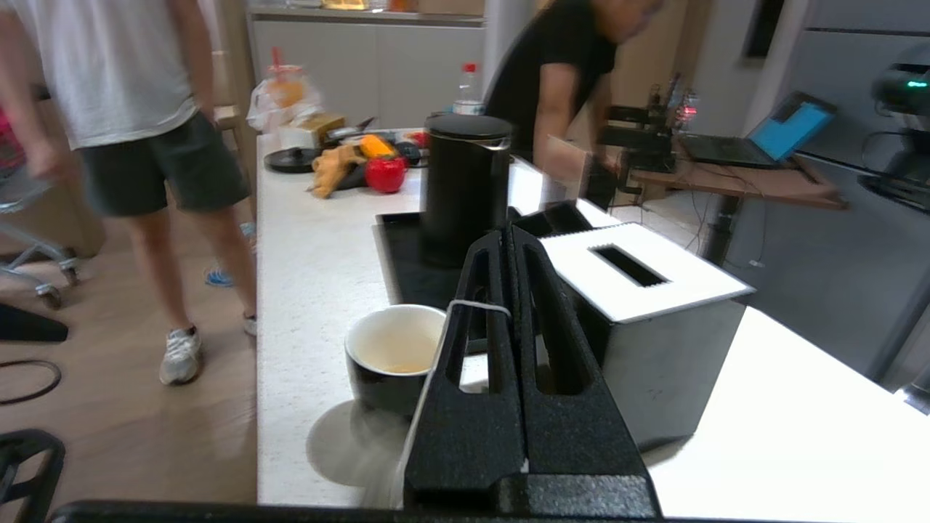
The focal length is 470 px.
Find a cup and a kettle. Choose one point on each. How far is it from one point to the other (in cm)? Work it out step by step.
Cup: pixel (395, 336), depth ≈ 40.8 cm
Kettle: pixel (469, 139), depth ≈ 57.1 cm
Gap across the image ≈ 22.4 cm
Depth gap = 57.1 - 40.8 = 16.3 cm
Distance = √(gap across the image² + depth gap²) = √(22.4² + 16.3²) = 27.7 cm
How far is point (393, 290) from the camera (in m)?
0.601
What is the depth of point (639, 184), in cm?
124.5
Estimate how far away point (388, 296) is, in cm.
59.1
